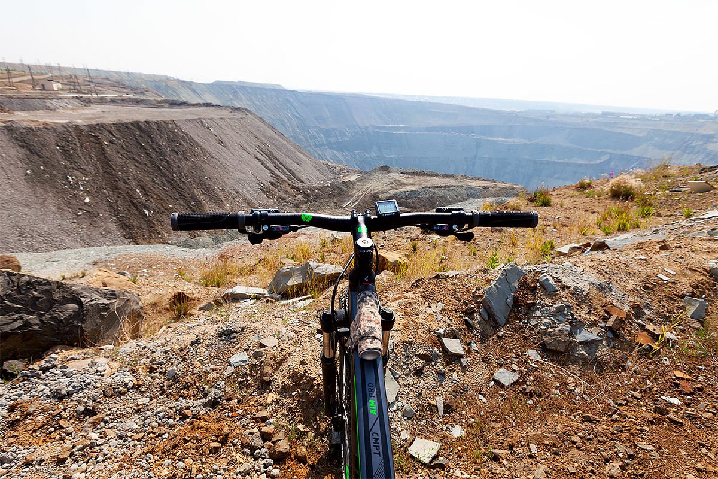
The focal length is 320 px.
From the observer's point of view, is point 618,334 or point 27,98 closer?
point 618,334

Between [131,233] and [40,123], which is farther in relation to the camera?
[40,123]

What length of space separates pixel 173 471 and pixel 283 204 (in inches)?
956

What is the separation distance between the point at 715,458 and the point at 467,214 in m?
2.70

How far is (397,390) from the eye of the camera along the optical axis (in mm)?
3152

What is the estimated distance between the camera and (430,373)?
11.0 feet

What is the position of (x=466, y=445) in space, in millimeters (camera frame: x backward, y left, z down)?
(-2828, -941, 1790)

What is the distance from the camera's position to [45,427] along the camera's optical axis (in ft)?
9.25

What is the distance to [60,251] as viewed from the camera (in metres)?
12.9

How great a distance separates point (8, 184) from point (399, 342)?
22.6 m

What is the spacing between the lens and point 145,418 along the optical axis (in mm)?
2963

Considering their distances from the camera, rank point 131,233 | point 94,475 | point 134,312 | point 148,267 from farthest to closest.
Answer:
point 131,233 > point 148,267 > point 134,312 > point 94,475

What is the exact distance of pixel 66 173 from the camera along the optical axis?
18.5 meters

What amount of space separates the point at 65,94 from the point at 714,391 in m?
64.6

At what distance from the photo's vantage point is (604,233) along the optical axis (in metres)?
7.32

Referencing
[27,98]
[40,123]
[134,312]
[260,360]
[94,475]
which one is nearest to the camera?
[94,475]

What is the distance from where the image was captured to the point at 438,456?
2.74 m

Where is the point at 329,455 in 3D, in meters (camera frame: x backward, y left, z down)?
(-2.73, 0.25, 1.82)

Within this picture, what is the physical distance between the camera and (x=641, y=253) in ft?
16.0

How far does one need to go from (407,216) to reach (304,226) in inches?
26.7

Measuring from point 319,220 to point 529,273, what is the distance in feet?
10.4

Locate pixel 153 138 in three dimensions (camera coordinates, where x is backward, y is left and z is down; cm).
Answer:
(-2394, 1515, -743)
